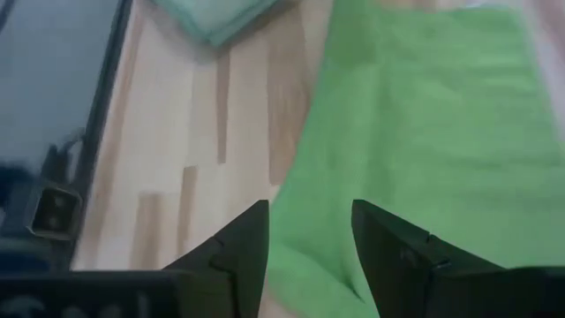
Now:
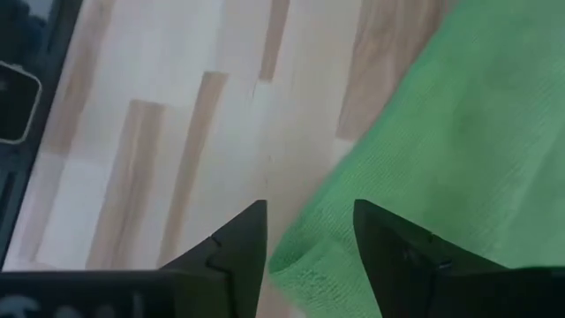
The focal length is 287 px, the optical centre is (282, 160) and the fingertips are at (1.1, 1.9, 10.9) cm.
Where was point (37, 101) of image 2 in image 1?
[79, 208]
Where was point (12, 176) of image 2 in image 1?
[60, 262]
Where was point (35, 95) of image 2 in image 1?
[77, 205]
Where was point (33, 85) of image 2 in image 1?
[75, 199]
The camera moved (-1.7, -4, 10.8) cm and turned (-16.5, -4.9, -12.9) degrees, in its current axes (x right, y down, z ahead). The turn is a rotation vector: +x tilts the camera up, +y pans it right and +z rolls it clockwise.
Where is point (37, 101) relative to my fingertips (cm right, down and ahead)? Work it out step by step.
Same point in image 1: (79, 208)
Lens distortion: small
With the camera's turn undone = (79, 208) rotated by (16.5, 4.9, 12.9) degrees = (115, 83)
Parallax in x = 115 - 37 = 78 px
Pixels from centre = 115 - 282 = -167 px
Depth = (focal length × move right - pixels from centre × move ahead) / parallax = (287 × (-1.7) - (-167) × 10.8) / 78 = (-487.9 - (-1803.6)) / 78 = 1315.7 / 78 = 16.9 cm
Right of the camera ≈ -14.7 cm
Down from the camera ≈ -3.5 cm
From the fingertips = (right, down, depth) - fingertips = (-14.7, -3.5, 16.9) - (1.1, 1.9, 10.9) = (-15.8, -5.4, 6.0) cm
Between the fingers? no
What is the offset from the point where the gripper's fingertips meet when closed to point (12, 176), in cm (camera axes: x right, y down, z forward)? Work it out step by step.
Same point in image 1: (60, 262)
Lens distortion: small
With the camera's turn undone = (60, 262) rotated by (16.5, 4.9, 12.9) degrees = (97, 129)
Parallax in x = 97 - 12 = 85 px
Pixels from centre = 97 - 282 = -185 px
Depth = (focal length × move right - pixels from centre × move ahead) / parallax = (287 × (-1.7) - (-185) × 10.8) / 85 = (-487.9 - (-1998)) / 85 = 1510.1 / 85 = 17.8 cm
Right of the camera ≈ -17.0 cm
Down from the camera ≈ 1.0 cm
From the fingertips = (right, down, depth) - fingertips = (-17.0, 1.0, 17.8) - (1.1, 1.9, 10.9) = (-18.1, -0.9, 6.9) cm
Between the fingers? no
